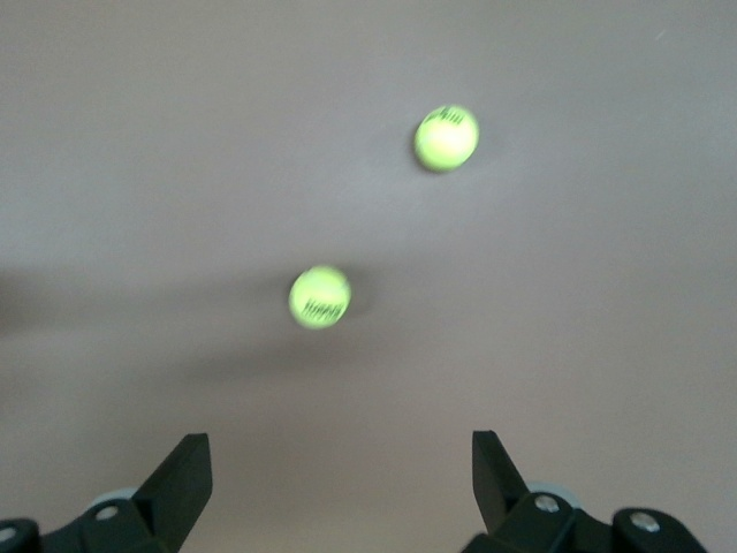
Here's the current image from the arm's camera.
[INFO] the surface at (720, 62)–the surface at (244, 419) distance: 750 mm.
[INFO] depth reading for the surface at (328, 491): 607 mm.
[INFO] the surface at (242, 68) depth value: 525 mm.
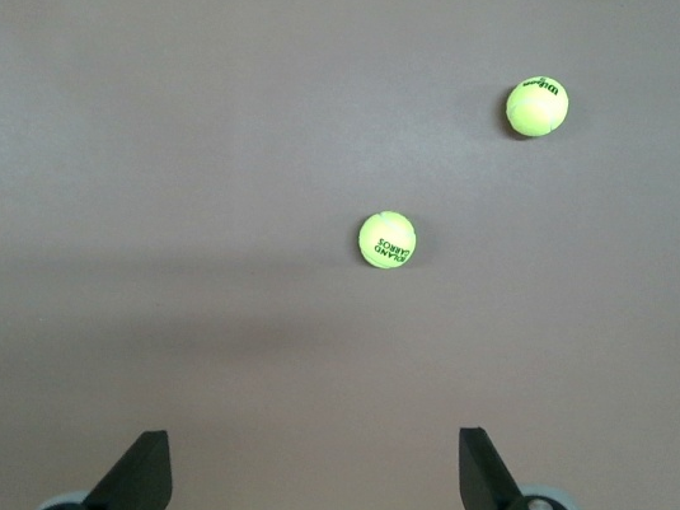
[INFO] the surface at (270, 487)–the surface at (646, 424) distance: 527 mm.
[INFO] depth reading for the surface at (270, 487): 677 mm.
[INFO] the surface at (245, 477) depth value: 675 mm.
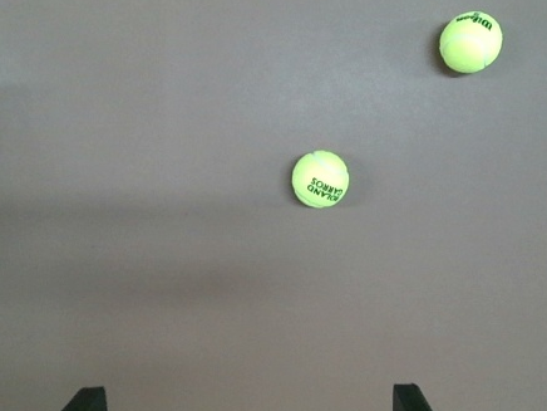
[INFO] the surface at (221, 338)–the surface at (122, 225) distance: 200 mm.
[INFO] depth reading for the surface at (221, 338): 656 mm.
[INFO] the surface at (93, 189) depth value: 627 mm.
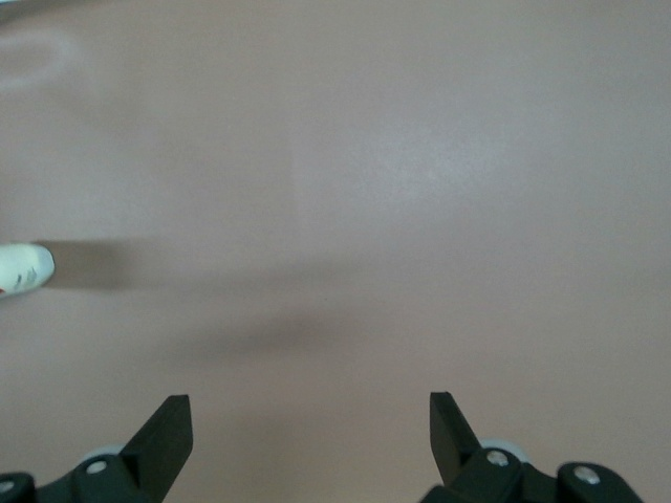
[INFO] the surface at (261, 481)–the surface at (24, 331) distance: 451 mm.
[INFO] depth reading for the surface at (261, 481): 651 mm.
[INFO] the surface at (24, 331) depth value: 646 mm.
